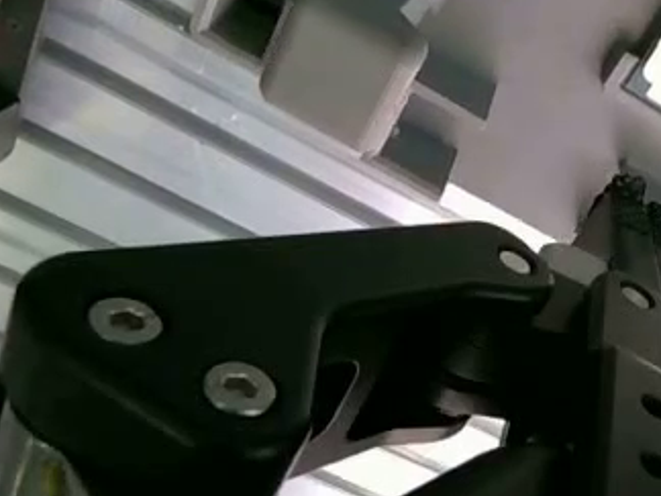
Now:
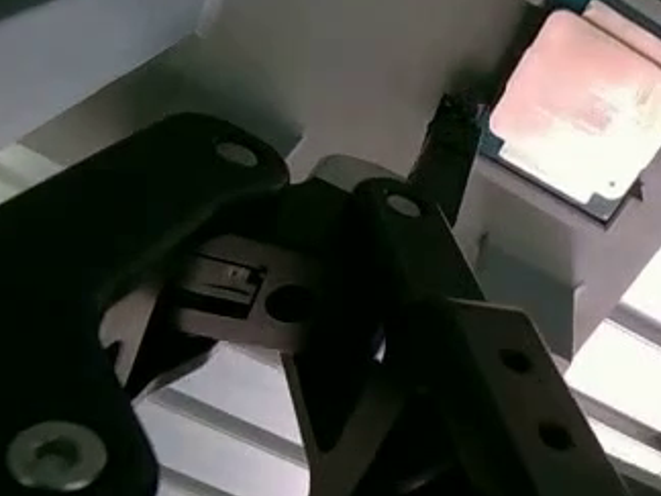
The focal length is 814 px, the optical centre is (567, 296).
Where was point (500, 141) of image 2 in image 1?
[649, 84]
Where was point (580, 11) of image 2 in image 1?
out of view
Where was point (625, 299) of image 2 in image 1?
out of view
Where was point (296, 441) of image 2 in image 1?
hidden
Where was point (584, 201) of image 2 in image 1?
out of view
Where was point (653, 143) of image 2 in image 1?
out of view
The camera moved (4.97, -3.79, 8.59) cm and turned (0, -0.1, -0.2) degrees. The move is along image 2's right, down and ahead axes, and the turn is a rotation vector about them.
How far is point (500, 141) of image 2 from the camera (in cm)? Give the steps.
In image 1: (649, 84)
Lens distortion: small
With the camera's turn undone = (649, 84) rotated by (0, 0.1, 0.2) degrees = (651, 84)
Shift in x = 651 - 500 = 151 px
Pixels from centre = 651 - 567 = 84 px
Depth = (focal length × move right - pixels from centre × move ahead) / shift = (814 × 4.97 - 84 × 8.59) / 151 = (4045.58 - 721.56) / 151 = 3324.02 / 151 = 22.0 cm
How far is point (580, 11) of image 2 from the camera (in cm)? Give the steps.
In image 1: out of view, so can't triangulate
Depth ≈ 20.2 cm
